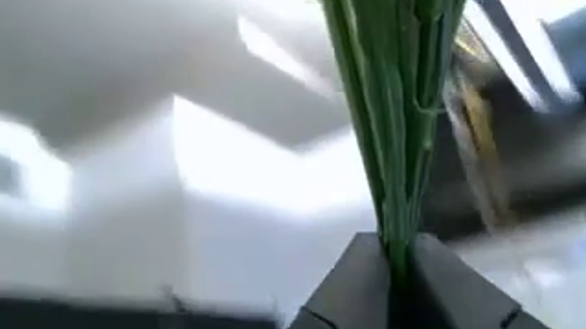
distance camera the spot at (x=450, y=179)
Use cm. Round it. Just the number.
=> 361
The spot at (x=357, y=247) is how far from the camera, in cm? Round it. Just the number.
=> 10
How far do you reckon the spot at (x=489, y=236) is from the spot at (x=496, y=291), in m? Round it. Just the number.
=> 3.51
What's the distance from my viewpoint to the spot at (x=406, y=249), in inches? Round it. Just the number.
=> 4
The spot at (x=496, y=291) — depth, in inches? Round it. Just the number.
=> 3
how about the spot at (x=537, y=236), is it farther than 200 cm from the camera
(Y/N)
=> Y
